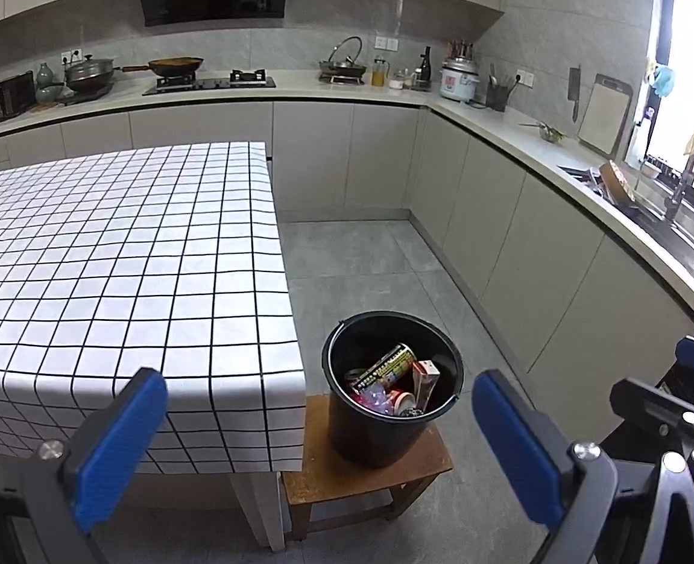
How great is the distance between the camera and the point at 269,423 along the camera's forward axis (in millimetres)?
325

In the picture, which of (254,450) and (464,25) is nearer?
(254,450)

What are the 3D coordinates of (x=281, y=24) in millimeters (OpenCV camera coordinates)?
(-376, -1598, 1868)

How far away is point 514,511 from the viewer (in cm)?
98.1

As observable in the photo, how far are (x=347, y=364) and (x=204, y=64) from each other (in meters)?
2.137

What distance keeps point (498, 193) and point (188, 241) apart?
1.335m

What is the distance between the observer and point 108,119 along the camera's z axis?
4.891ft

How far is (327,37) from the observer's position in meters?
1.988

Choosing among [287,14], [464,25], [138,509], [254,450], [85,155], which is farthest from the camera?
[464,25]

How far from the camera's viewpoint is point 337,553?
2.801ft

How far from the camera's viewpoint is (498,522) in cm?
95.4

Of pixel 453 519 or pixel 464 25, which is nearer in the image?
pixel 453 519

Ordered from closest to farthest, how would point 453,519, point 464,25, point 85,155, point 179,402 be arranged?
point 179,402
point 453,519
point 85,155
point 464,25

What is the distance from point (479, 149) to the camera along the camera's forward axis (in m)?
1.513

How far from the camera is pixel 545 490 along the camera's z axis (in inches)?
2.83

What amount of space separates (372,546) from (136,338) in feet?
3.138

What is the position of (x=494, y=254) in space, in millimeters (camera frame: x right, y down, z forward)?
(644, -113, 1524)

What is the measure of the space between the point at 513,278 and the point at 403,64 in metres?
1.698

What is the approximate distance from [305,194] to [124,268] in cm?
177.0

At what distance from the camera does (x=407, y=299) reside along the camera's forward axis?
178.1 cm

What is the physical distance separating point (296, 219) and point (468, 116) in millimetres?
1167

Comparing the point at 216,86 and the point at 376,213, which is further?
the point at 376,213

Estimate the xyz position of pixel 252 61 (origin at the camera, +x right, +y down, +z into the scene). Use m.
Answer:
(-0.573, -1.395, 1.990)
